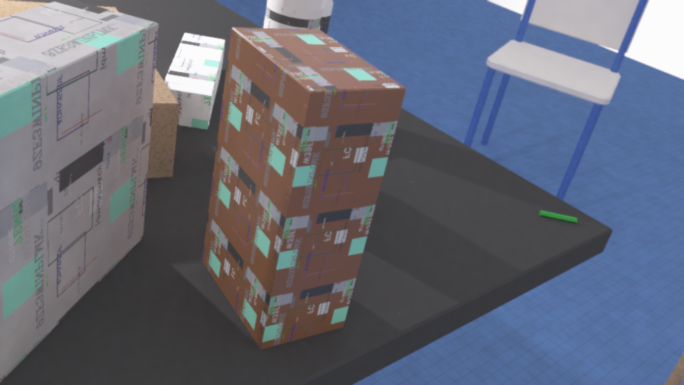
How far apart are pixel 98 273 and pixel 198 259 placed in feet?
0.241

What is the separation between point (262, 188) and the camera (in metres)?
0.394

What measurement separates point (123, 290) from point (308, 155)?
17.3cm

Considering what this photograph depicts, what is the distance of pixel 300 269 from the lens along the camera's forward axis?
40.2 centimetres

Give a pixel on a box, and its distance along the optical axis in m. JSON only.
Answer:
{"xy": [295, 179], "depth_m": 0.363}

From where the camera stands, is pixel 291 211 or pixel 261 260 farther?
pixel 261 260

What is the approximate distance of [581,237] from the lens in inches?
25.15

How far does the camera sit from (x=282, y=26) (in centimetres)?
70.7

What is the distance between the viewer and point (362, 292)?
0.495 metres

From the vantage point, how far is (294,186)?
36.5cm

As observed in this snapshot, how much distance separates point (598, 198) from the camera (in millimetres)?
2655

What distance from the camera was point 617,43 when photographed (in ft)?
8.311

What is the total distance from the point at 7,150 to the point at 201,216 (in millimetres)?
238

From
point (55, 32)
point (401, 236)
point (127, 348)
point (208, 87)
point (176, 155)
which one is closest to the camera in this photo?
point (55, 32)

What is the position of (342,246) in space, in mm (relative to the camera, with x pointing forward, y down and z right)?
(412, 33, 0)

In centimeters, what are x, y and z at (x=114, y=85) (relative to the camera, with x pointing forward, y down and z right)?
(38.8, -6.1, -13.0)

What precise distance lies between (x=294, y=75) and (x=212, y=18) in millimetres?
697

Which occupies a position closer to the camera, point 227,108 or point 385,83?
point 385,83
